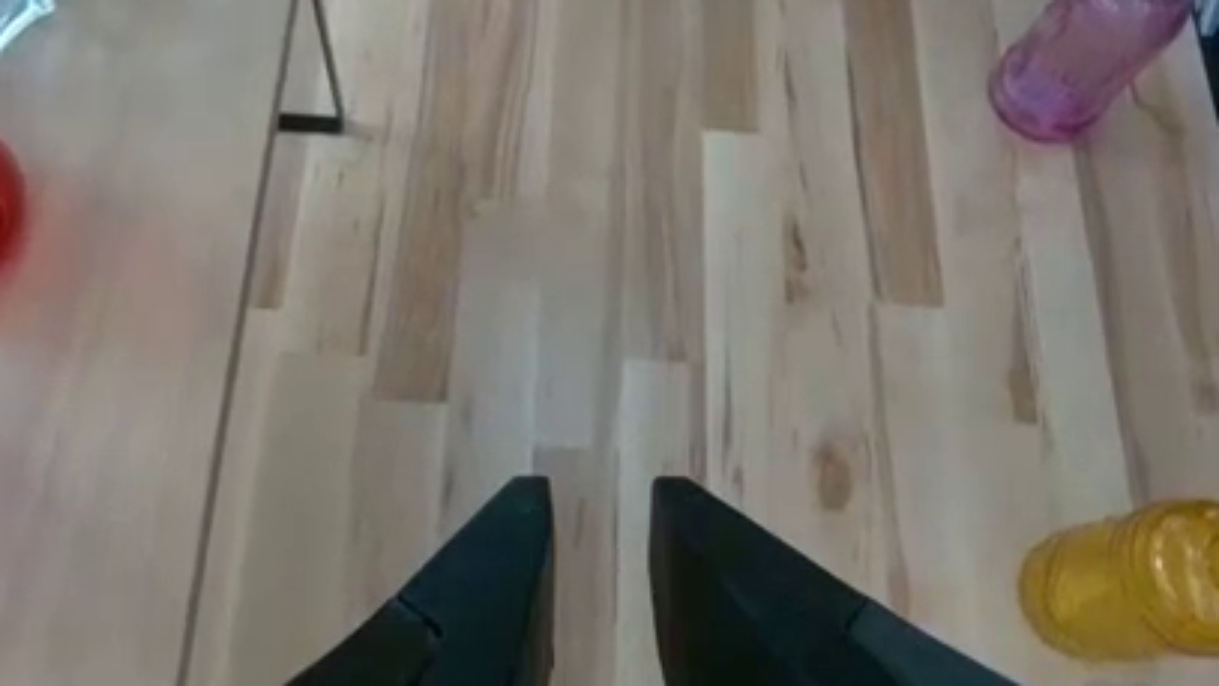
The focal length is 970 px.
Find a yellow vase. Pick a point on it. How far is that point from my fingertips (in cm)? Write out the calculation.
Where the fingertips would meet: pixel (614, 523), depth ≈ 11.0 cm
Yellow vase: pixel (1181, 579), depth ≈ 38.3 cm
Ahead = object depth − fingertip depth = 38.3 − 11.0 = 27.3 cm
Right of the fingertips ≈ 25.2 cm
Down from the fingertips ≈ 7.1 cm
Distance = √(ahead² + right² + down²) = √(27.3² + 25.2² + 7.1²) = 37.8 cm
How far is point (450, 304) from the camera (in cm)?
51.5
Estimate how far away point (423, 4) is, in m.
0.583
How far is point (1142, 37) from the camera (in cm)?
49.7
